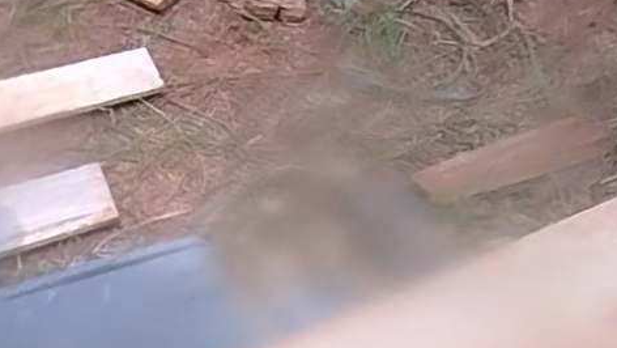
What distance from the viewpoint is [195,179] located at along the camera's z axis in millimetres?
774

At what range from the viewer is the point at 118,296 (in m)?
0.439

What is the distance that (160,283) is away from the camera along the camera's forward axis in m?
0.448

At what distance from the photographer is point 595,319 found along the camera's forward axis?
1.509 ft

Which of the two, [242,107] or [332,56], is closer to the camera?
[242,107]

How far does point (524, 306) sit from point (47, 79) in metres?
0.602

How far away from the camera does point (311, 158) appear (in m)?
0.814

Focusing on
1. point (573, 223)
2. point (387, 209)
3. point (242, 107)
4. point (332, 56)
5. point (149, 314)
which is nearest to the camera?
point (149, 314)

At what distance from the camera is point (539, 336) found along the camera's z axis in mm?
441

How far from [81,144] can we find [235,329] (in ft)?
1.423

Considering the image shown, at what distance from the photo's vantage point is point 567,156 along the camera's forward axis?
84.6 cm

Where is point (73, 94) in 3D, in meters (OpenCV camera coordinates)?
(-0.258, -0.087, 0.819)

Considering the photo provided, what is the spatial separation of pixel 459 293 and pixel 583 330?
76 millimetres

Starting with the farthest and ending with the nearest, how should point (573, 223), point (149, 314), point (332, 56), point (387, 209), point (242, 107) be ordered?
point (332, 56) → point (242, 107) → point (387, 209) → point (573, 223) → point (149, 314)

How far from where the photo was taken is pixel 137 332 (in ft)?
1.425

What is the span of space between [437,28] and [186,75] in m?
0.345

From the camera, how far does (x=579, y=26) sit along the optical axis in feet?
3.397

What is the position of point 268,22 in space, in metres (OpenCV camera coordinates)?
(-0.053, -0.199, 0.985)

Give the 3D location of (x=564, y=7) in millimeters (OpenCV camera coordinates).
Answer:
(363, -237, 1066)

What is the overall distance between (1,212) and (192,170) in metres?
0.190

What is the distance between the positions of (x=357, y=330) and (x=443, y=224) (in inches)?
14.85

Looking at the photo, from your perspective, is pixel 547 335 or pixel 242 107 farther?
pixel 242 107
